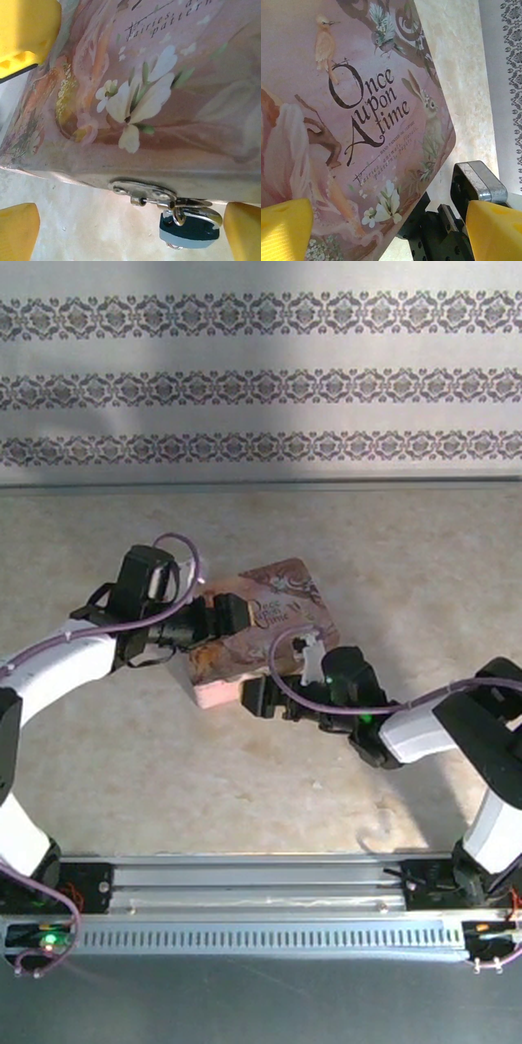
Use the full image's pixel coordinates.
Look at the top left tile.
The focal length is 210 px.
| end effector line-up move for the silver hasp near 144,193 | right 0.3 cm, then up 2.8 cm |
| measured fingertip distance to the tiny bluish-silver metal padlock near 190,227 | 2.6 cm |
